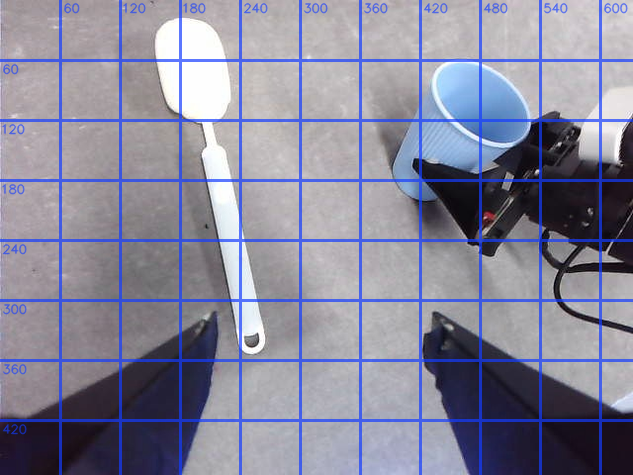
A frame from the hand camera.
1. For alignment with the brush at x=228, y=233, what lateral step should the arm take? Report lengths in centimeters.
7.4 cm left
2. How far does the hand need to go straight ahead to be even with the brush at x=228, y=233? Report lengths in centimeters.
21.8 cm
